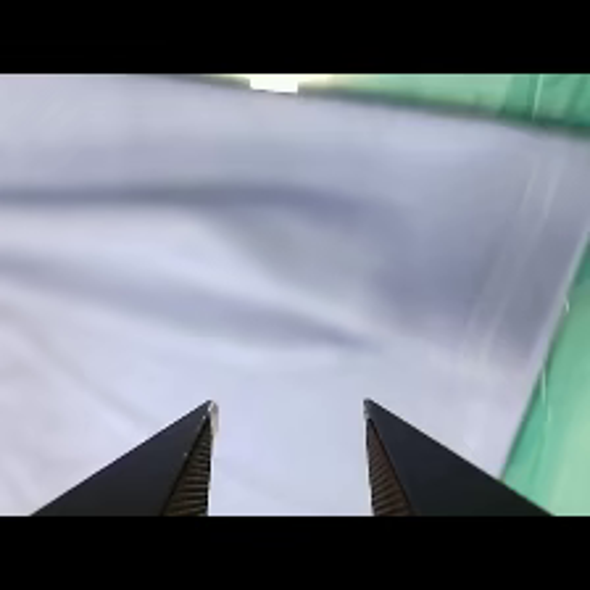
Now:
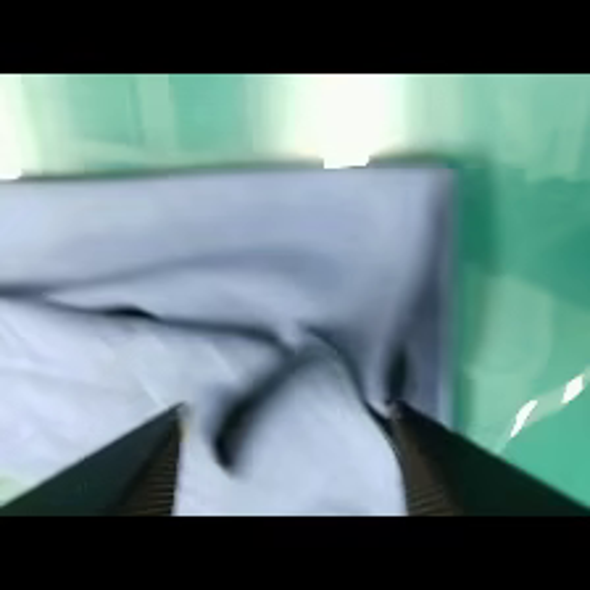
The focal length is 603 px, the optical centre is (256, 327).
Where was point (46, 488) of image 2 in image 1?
on the gripper
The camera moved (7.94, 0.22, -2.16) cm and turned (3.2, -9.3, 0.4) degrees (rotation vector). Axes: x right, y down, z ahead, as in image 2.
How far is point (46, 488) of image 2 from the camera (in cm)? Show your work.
In image 1: it moves with the camera, so can't triangulate
Depth by eye: about 11.6 cm
